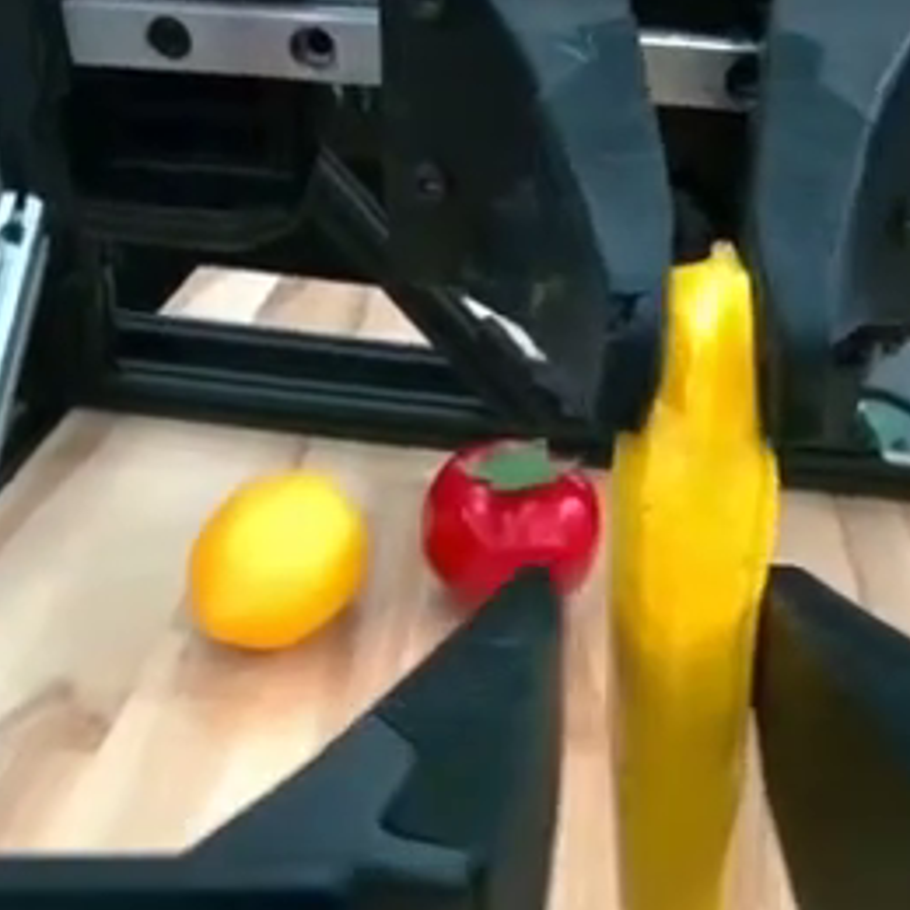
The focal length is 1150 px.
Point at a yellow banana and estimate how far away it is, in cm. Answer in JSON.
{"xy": [680, 645], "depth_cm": 10.1}
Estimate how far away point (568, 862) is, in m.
0.35
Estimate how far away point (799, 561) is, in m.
0.51
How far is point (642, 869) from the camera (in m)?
0.11
